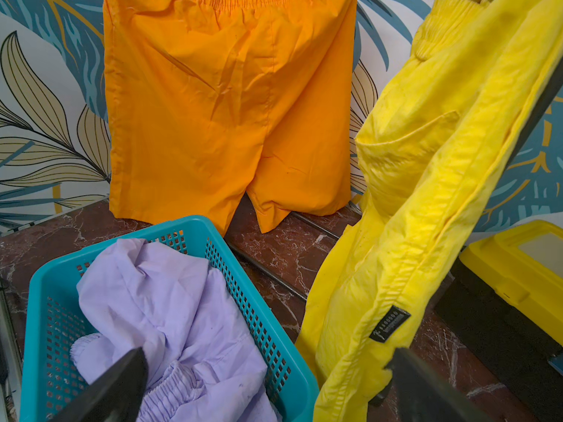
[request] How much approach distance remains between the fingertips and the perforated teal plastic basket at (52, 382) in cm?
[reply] 10.6cm
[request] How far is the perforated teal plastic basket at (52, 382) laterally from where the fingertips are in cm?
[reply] Left by 23.9cm
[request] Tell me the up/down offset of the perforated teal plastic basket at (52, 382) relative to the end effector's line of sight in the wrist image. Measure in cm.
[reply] Down by 18.7cm
